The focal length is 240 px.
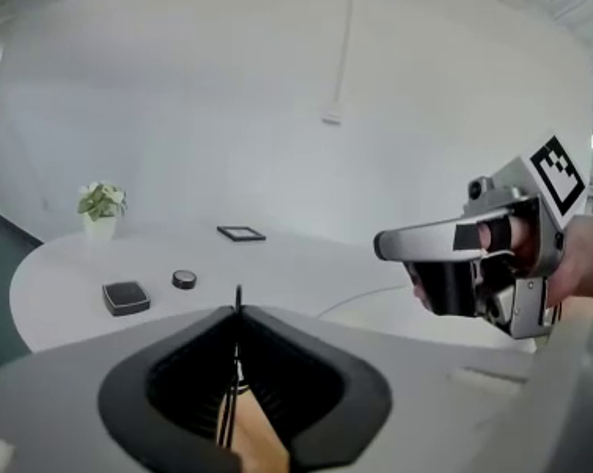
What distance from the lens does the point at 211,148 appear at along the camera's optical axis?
1076 millimetres

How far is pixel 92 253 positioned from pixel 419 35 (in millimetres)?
1658

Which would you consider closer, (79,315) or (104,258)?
(79,315)

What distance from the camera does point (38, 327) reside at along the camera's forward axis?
19.6cm

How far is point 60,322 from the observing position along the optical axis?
0.735 ft

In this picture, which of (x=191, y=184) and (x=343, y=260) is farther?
(x=191, y=184)

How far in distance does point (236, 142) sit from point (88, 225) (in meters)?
0.82

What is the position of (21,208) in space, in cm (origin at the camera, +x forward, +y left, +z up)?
(110.8, 216.4, 11.7)

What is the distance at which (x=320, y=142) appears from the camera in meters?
1.09

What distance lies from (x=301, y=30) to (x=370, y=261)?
1.16 metres

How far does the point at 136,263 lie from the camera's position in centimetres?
44.4

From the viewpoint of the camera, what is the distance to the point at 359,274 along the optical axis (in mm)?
827

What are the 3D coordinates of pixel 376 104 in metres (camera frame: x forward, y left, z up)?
(1.049, -0.416, 0.620)

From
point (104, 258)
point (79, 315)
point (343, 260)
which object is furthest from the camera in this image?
point (343, 260)

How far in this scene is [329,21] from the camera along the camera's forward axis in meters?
0.93

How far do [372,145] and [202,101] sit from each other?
34.77 inches

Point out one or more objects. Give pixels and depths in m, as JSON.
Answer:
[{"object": "box", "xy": [126, 299], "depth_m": 0.311}]

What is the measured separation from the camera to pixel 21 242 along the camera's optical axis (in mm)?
1135
